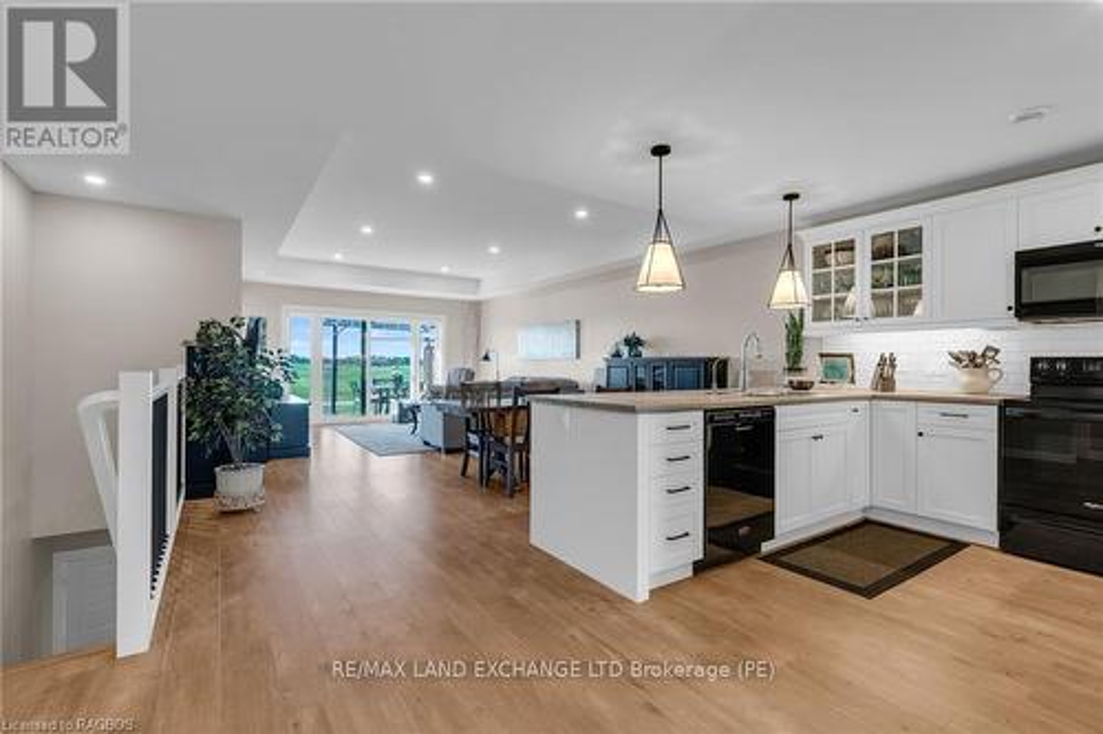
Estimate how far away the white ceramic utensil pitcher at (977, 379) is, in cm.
361.3
